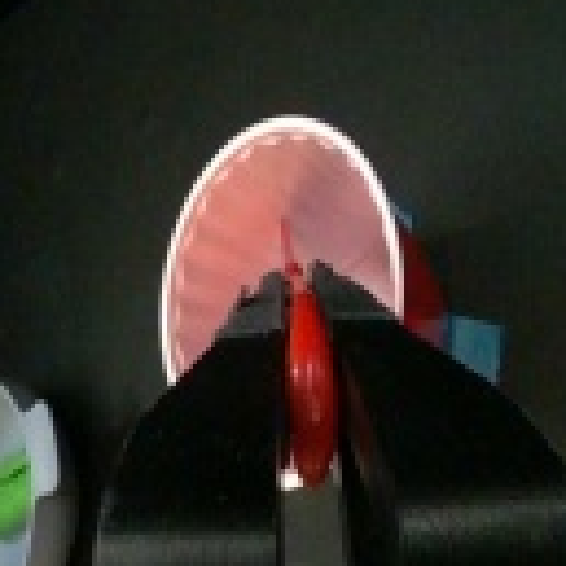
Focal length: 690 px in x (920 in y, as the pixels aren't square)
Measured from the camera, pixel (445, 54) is 327 mm away.
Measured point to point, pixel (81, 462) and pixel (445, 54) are 280 mm apart.
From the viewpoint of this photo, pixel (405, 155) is 333 mm away.
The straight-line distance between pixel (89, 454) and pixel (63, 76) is 198 mm.
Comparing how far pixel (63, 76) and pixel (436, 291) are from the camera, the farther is pixel (63, 76).
